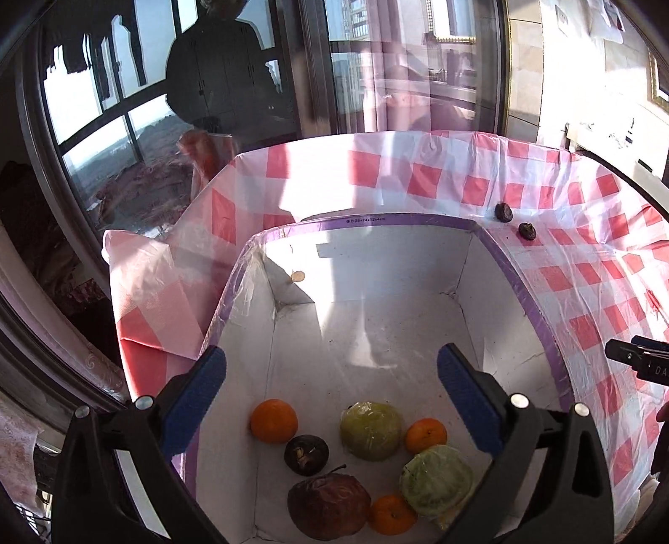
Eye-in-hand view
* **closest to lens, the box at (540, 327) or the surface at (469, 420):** The surface at (469, 420).
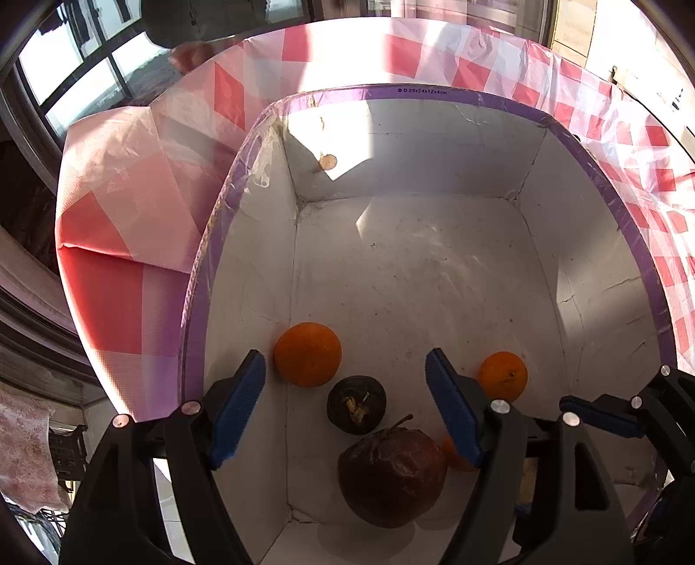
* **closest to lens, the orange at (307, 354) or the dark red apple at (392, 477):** The dark red apple.
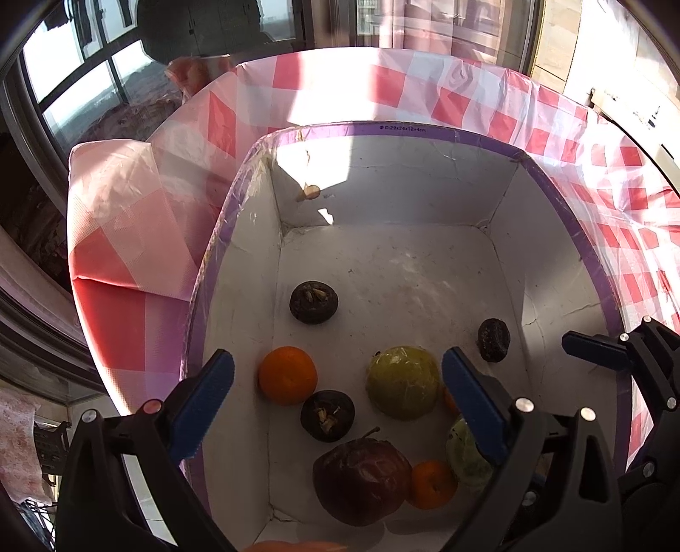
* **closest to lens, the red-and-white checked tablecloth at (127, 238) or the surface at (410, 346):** The red-and-white checked tablecloth at (127, 238).
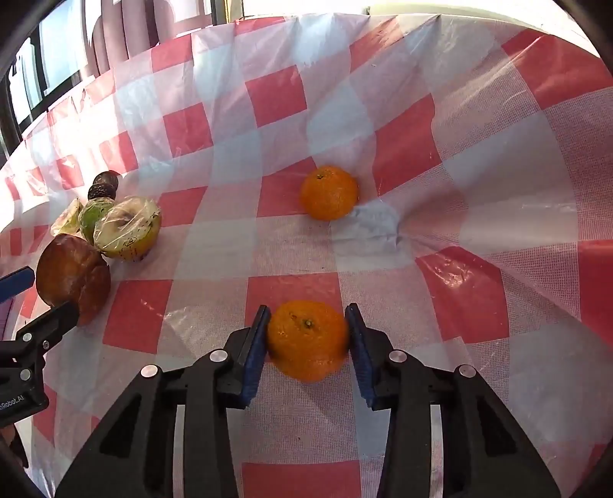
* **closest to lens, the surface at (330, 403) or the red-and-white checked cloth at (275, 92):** The surface at (330, 403).
